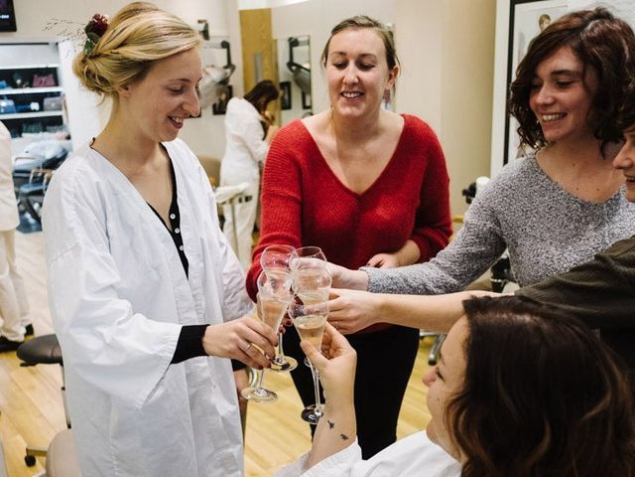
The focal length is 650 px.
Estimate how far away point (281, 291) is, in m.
1.613
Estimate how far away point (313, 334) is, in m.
1.459
